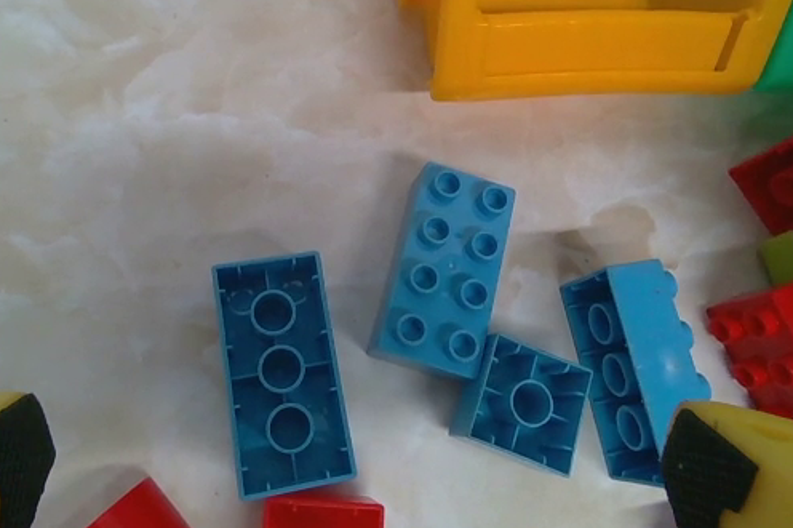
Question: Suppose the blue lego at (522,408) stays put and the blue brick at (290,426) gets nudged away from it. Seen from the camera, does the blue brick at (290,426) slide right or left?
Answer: Left

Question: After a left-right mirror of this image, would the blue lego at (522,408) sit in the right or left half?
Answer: Left

